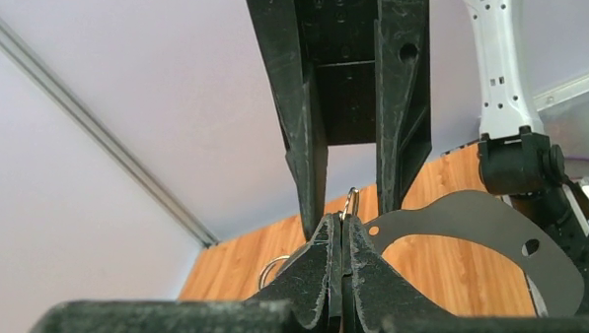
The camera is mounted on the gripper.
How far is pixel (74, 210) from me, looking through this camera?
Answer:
Roughly 34.6 in.
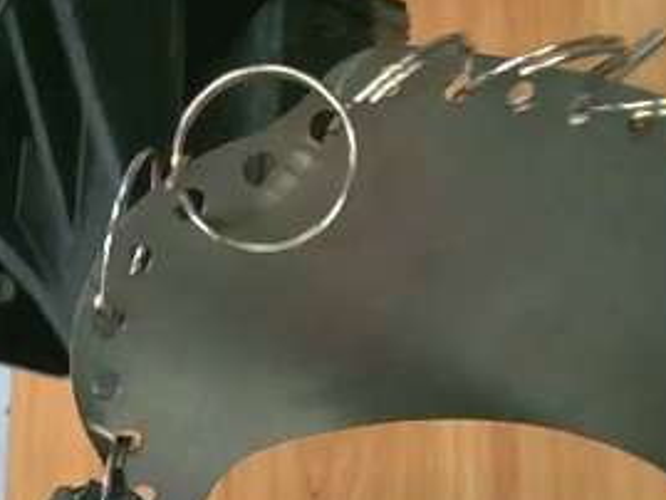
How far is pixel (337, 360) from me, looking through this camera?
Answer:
Roughly 6.2 in.
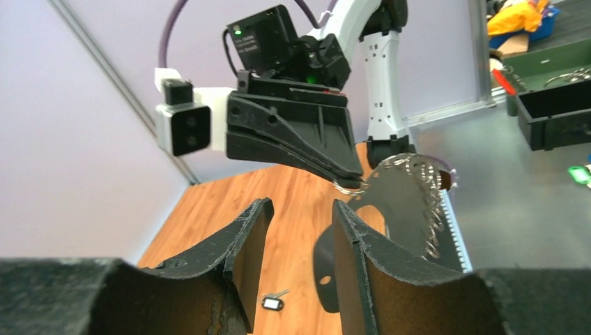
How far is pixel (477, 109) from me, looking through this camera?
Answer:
Roughly 31.4 in.
